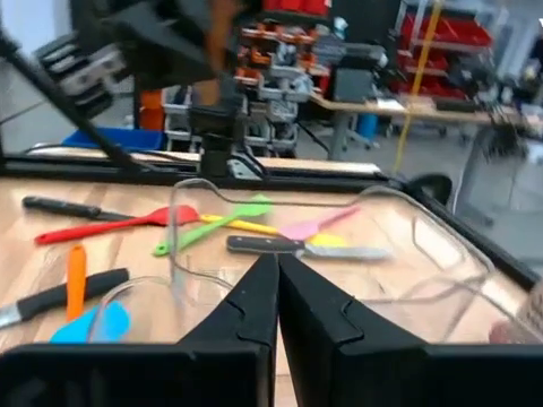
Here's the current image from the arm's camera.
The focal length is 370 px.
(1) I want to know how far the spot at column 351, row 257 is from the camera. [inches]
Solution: 19.1in
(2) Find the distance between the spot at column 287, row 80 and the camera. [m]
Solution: 2.284m
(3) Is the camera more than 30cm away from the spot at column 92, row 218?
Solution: yep
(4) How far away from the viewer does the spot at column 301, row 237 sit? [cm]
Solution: 50.8cm
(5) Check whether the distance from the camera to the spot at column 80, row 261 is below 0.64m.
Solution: yep
